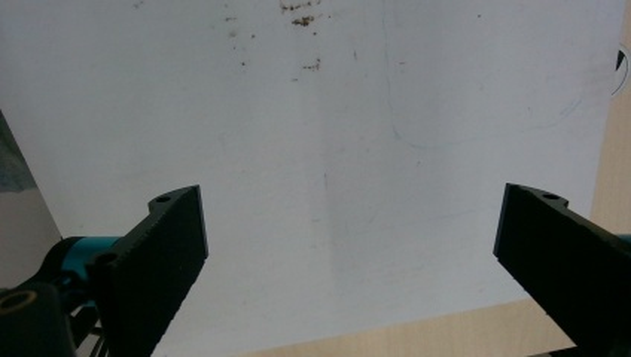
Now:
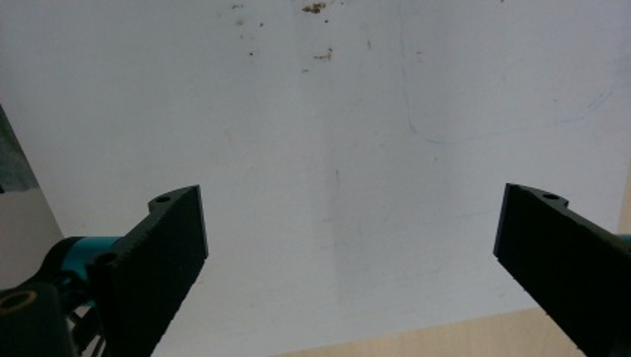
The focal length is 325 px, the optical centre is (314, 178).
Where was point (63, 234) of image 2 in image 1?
[61, 234]
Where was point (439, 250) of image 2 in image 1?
[423, 248]
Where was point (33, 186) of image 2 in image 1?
[29, 188]
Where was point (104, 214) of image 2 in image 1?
[102, 216]
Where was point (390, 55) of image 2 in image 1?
[375, 65]
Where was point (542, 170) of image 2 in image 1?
[518, 173]
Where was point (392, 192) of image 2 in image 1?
[377, 194]
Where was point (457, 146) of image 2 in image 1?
[439, 151]
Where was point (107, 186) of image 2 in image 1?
[105, 189]
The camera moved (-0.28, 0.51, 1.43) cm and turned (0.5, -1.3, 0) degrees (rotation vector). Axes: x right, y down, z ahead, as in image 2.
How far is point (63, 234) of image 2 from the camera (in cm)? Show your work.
In image 1: (61, 234)
Lens distortion: small
With the camera's turn undone = (61, 234) rotated by (-0.5, 1.3, 0) degrees = (72, 236)
Parallax in x = 72 - 63 = 9 px, too small to triangulate
Depth by eye: about 28.0 cm
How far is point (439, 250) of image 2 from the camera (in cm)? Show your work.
In image 1: (423, 248)
Lens distortion: small
With the camera's turn undone = (423, 248) rotated by (-0.5, 1.3, 0) degrees = (431, 252)
Parallax in x = 431 - 439 = -8 px, too small to triangulate
Depth by eye: about 30.7 cm
